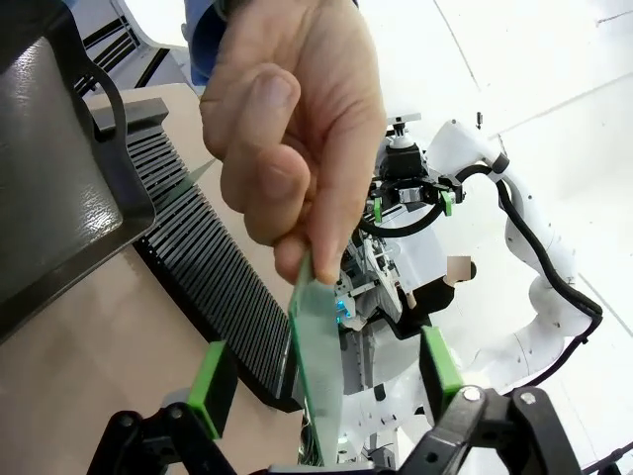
Say the depth of the surface at (178, 60).
about 109.1 inches
What's the straight distance from the surface at (361, 121) over to the surface at (475, 156)?
about 21.3 inches
please estimate depth for the surface at (361, 121)
about 6.0 inches
Need depth of the surface at (411, 412) from the camera.
about 29.5 inches
How far does the surface at (595, 167) lie from the point of view of this shot?
about 142.1 inches
Checking: how far is the surface at (167, 261) from my camera right now?
about 15.8 inches
Compared with the surface at (490, 298), is the surface at (475, 156) closer to the camera? Yes or no?
yes
Can you measure the surface at (178, 60) to the surface at (167, 261)?
about 121.3 inches
